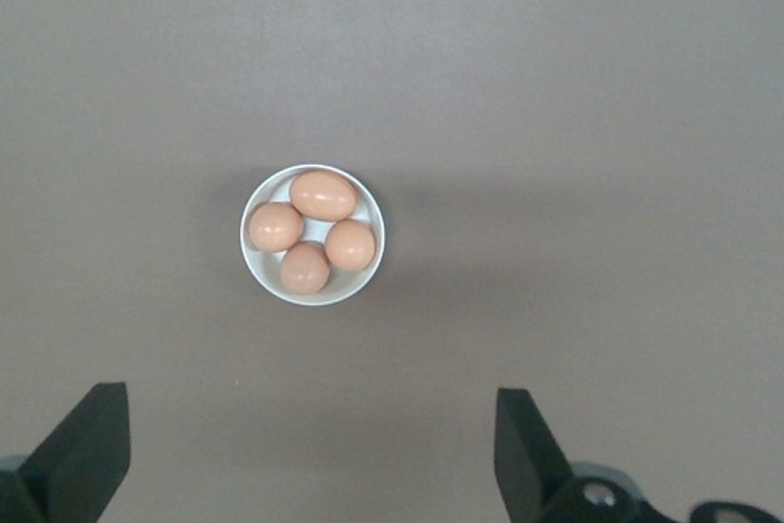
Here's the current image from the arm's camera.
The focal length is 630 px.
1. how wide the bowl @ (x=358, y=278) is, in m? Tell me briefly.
roughly 0.122 m
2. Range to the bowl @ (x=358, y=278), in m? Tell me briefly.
0.524 m, roughly.
